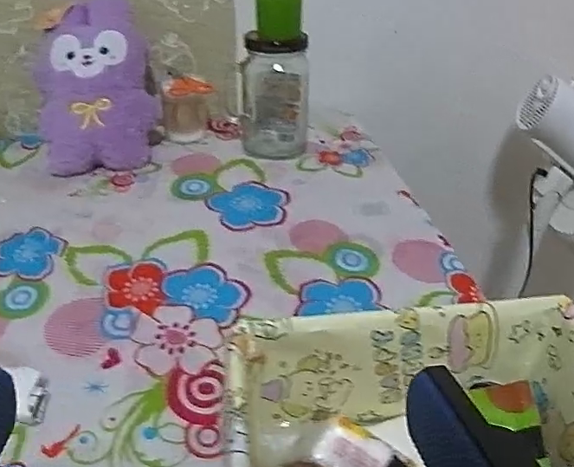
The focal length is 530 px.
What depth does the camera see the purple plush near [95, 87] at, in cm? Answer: 54.6 cm
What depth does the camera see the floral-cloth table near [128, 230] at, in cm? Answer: 48.4 cm
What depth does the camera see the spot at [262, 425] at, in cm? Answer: 28.4 cm
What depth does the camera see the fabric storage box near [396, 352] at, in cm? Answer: 26.9 cm
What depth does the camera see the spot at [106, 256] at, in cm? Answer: 45.0 cm
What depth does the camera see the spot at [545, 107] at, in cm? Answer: 64.7 cm
